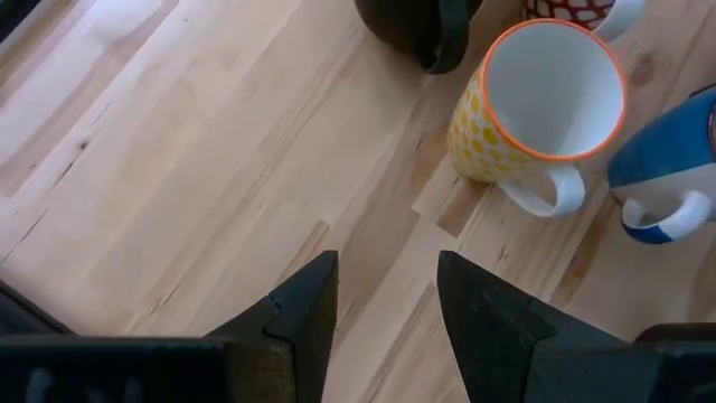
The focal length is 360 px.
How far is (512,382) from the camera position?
6.6 cm

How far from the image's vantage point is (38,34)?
0.990 feet

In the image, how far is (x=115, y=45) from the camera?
0.997ft

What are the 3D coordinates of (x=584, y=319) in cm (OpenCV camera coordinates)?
(17.9, 9.2, 28.7)

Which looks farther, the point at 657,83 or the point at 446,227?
the point at 657,83

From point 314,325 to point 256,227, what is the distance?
9.02 inches

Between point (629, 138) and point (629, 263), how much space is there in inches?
4.26

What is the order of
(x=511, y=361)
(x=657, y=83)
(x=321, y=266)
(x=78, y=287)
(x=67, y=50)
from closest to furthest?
(x=511, y=361), (x=321, y=266), (x=78, y=287), (x=67, y=50), (x=657, y=83)

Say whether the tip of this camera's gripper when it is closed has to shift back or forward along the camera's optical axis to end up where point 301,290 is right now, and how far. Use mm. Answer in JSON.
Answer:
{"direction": "back", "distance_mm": 32}

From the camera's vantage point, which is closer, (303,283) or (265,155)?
(303,283)

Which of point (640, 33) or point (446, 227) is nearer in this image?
point (446, 227)

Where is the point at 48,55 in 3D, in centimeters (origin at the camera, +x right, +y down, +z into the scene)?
(-26.1, -12.5, 30.0)

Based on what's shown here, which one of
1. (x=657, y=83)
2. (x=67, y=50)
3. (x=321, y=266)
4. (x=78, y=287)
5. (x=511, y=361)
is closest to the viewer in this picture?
(x=511, y=361)

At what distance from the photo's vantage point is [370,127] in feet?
0.995

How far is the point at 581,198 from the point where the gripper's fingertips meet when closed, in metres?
0.153

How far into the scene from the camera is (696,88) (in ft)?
1.056

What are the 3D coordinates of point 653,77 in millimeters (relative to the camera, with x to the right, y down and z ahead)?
(264, -114, 322)

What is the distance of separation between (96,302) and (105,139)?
129 millimetres

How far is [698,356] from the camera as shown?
1.43 inches

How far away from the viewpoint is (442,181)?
29.9cm

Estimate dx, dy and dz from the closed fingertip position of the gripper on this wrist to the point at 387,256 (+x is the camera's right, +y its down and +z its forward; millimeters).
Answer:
(11, 22, 178)

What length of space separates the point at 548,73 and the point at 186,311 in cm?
31.1

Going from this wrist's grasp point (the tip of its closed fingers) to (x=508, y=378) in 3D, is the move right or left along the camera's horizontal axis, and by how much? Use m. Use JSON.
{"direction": "right", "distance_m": 0.018}

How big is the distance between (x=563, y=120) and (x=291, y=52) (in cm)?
22.1

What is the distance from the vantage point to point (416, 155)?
0.301 m

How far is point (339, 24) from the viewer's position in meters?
0.316

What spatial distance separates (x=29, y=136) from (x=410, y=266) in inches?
12.72
